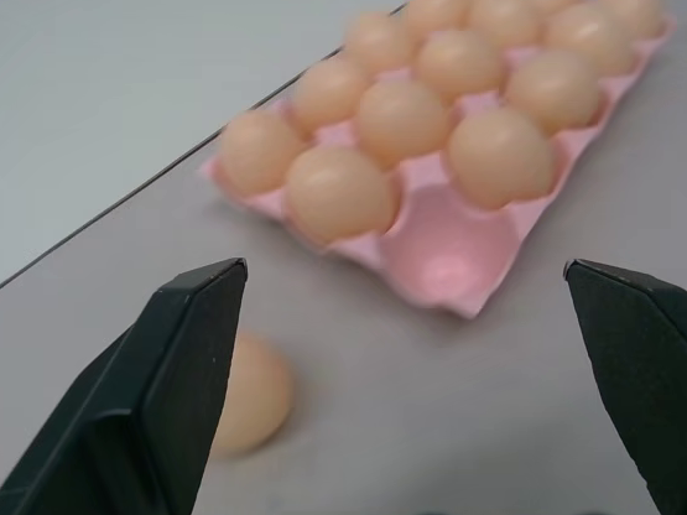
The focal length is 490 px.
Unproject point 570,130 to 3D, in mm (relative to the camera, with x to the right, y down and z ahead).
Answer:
(91, -51, 192)

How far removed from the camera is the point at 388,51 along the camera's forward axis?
0.758ft

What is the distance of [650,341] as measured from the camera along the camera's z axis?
2.90 inches

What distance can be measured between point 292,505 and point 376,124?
13.8cm

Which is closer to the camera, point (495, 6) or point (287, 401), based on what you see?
point (287, 401)

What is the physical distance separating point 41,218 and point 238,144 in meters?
0.120

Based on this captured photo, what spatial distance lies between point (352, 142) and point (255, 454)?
12.3 centimetres

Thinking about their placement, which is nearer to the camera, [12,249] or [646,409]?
[646,409]

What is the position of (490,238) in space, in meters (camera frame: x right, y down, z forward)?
(0.055, -0.007, 0.180)

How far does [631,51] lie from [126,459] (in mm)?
257

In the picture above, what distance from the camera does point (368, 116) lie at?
19.5 centimetres

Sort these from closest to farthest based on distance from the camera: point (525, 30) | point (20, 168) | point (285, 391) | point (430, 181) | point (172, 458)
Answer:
1. point (172, 458)
2. point (285, 391)
3. point (430, 181)
4. point (525, 30)
5. point (20, 168)

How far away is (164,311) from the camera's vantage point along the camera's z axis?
73 mm

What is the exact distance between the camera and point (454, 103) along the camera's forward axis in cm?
21.2

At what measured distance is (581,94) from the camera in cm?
19.1

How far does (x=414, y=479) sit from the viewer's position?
0.478 feet

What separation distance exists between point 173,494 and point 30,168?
0.870 feet

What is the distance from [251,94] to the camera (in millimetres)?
290

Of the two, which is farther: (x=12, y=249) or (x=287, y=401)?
(x=12, y=249)

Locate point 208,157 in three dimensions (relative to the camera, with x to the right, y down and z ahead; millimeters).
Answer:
(-71, -52, 258)

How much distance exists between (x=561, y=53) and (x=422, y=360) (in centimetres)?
13.9

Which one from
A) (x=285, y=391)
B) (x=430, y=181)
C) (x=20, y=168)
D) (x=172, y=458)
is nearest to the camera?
(x=172, y=458)

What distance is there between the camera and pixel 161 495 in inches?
2.62
